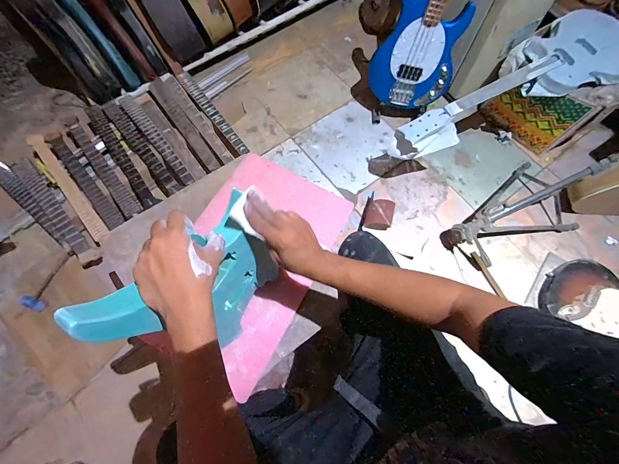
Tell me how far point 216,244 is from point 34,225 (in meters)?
1.169

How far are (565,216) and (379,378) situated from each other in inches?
47.11

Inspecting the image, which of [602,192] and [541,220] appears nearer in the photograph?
[602,192]

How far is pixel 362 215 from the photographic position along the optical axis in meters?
1.191

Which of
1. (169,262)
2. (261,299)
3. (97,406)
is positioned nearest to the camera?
(169,262)

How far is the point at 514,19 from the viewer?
1043mm

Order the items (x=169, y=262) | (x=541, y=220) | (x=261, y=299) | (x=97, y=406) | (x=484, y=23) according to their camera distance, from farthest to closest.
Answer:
(x=541, y=220), (x=484, y=23), (x=97, y=406), (x=261, y=299), (x=169, y=262)

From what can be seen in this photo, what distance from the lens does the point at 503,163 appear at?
4.296 ft

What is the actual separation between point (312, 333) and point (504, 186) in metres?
1.074

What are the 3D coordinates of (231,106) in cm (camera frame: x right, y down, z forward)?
(-34.8, -56.3, 133.8)

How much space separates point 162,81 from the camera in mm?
1277

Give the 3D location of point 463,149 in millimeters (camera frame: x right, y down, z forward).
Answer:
(671, -361, 1303)

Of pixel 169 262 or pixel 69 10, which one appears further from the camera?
pixel 69 10

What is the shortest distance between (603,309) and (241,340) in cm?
124.4

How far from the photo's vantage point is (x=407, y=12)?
103.0 cm

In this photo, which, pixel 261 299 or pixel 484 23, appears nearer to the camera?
pixel 261 299

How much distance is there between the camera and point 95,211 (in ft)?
3.608

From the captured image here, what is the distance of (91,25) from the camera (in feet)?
3.571

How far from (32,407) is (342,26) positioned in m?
2.044

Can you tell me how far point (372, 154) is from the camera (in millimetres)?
1309

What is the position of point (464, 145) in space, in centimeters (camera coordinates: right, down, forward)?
(67.4, -37.8, 130.2)

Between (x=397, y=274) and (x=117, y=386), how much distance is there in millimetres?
1066

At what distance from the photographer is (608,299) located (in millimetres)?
1072
